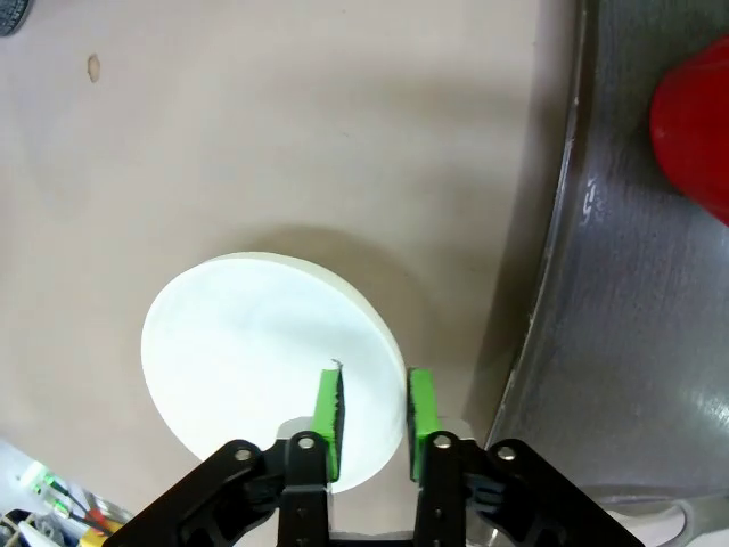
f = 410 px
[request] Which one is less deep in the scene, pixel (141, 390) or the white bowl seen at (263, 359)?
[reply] the white bowl seen at (263, 359)
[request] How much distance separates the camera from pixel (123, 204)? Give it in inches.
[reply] ~7 inches
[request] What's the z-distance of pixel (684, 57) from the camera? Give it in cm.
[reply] ~12 centimetres
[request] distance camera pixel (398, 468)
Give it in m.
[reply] ~0.21 metres
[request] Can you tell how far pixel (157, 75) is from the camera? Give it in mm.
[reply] ~161 millimetres
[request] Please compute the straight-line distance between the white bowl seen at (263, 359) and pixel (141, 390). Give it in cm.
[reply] ~13 centimetres
